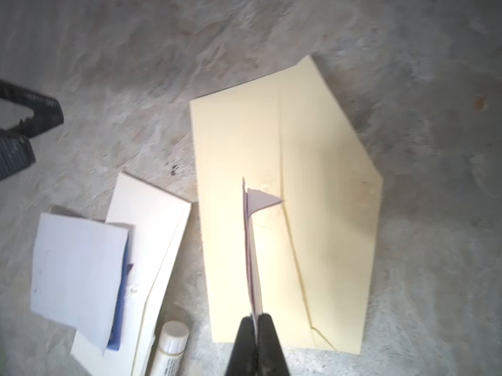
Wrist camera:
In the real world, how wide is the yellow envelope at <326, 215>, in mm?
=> roughly 160 mm
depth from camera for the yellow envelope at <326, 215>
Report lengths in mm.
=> roughly 205 mm
